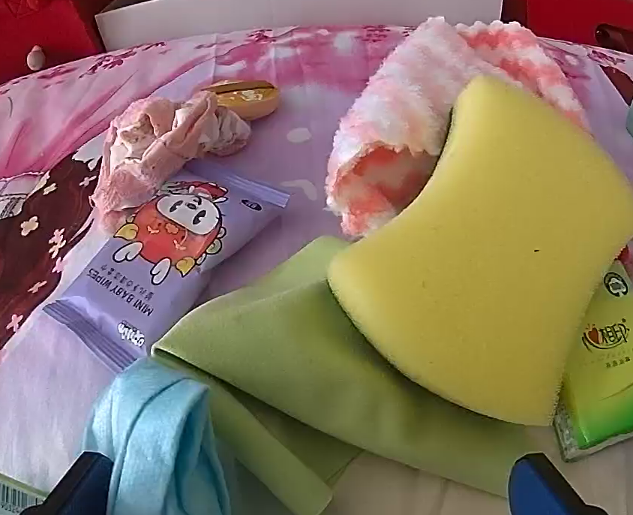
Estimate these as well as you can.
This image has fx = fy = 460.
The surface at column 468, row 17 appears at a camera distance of 39 centimetres.
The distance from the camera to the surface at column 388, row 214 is 15 centimetres.
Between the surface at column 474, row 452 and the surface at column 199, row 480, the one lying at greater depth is the surface at column 474, row 452.
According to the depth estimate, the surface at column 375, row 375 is 13 centimetres from the camera.
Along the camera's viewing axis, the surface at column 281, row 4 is 40 centimetres out.
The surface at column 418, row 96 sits 16 centimetres from the camera.
